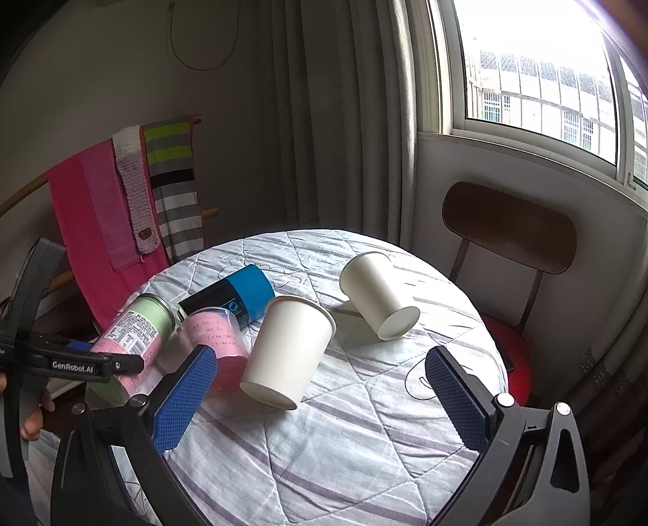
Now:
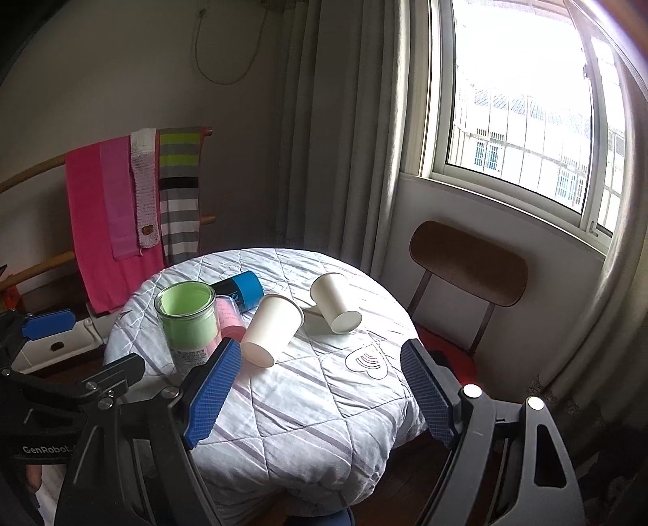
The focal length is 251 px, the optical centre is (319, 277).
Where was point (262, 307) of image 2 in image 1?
[270, 319]
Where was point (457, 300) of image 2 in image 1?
[501, 270]
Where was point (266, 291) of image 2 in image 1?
[278, 290]
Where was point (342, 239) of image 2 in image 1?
[363, 211]
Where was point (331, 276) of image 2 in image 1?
[369, 258]
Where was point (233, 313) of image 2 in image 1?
[229, 334]
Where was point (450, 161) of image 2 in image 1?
[470, 115]
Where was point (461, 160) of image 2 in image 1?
[481, 113]
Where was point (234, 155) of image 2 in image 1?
[231, 141]
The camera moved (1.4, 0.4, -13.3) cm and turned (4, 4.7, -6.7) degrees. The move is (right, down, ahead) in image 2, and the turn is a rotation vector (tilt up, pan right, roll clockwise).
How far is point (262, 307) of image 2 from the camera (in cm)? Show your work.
Match in image 1: (270, 319)
Lens distortion: small
With the camera's turn undone = (270, 319) rotated by (-4, -4.7, 6.7) degrees = (242, 331)
Parallax in y = 331 - 307 = 24 px
Pixels from centre = 331 - 277 = 54 px
Depth = (focal length * move down - pixels from centre * move ahead) / parallax = (251 * 0.4 - 54 * (-13.3)) / 24 = (100.4 - (-718.2)) / 24 = 818.6 / 24 = 34.1 cm
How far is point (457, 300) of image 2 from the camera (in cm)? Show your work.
Match in image 1: (501, 270)
Lens distortion: too large to triangulate
Depth: about 83.7 cm
